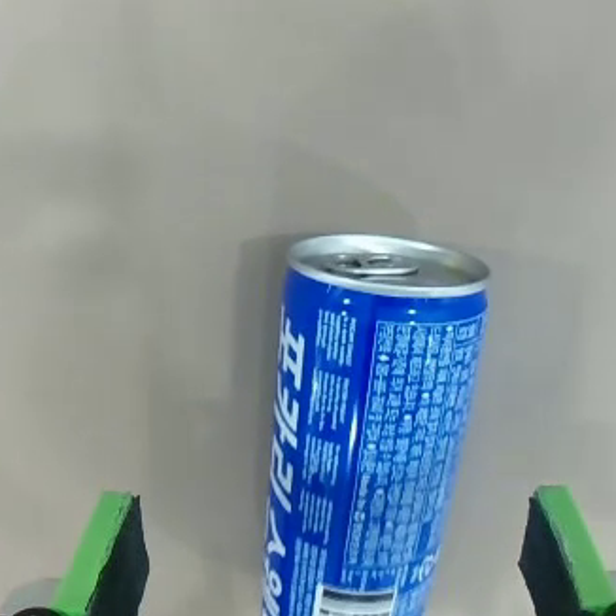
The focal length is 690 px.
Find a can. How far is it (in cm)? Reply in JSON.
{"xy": [384, 316], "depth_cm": 15.0}
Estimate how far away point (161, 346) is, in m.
0.210
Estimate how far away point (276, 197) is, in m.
0.193
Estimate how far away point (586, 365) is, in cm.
20.1
